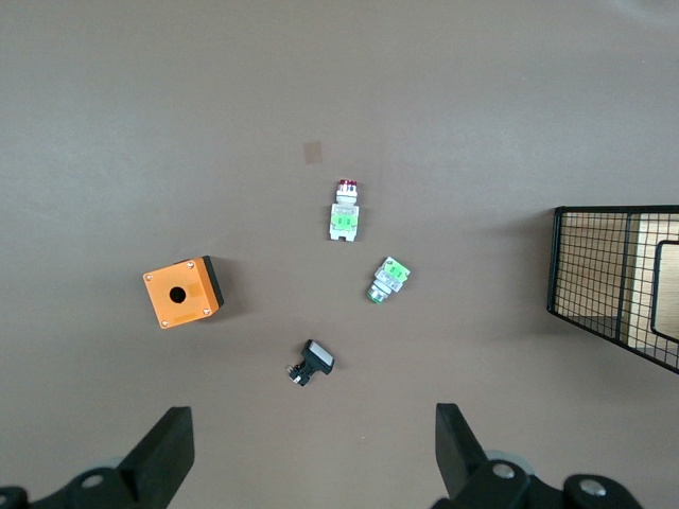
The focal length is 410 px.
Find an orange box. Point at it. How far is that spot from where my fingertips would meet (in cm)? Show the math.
Where the fingertips would meet: pixel (317, 414), depth ~ 16.4 cm
Orange box: pixel (185, 292), depth ~ 54.2 cm
Ahead = object depth - fingertip depth = 54.2 - 16.4 = 37.8 cm
Right of the fingertips ~ -19.8 cm
Down from the fingertips ~ -1.9 cm
Distance = sqrt(ahead**2 + right**2 + down**2) = sqrt(37.8**2 + (-19.8)**2 + (-1.9)**2) = 42.7 cm
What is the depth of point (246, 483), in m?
0.640
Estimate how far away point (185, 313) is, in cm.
53.5
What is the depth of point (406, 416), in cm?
63.0
